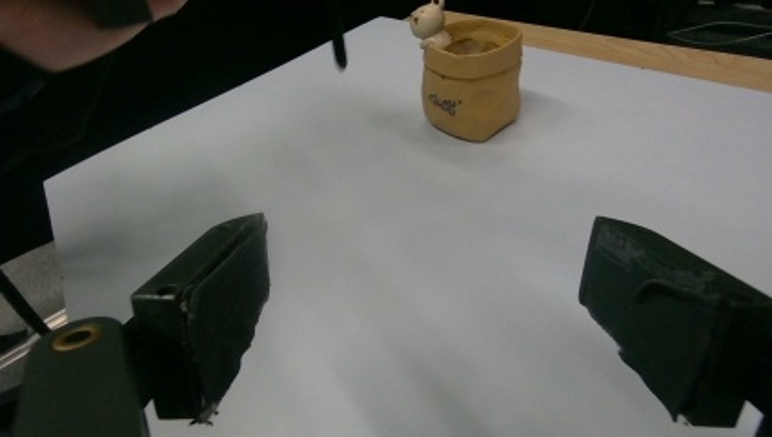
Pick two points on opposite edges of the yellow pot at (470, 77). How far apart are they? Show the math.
True span ≈ 7.6 cm
Opposite edges: (423, 71), (519, 71)
Span in pixels = 519 - 423 = 96 px
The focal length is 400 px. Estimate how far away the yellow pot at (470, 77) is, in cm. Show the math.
Distance = focal length · true span / span in pixels = 400 · 7.6 / 96 = 31.7 cm
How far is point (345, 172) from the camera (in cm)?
34.4
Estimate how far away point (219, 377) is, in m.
0.072
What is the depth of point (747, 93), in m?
0.310
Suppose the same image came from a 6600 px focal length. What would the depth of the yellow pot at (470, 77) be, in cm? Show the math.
Distance = focal length · true span / span in pixels = 6600 · 7.6 / 96 = 522.5 cm
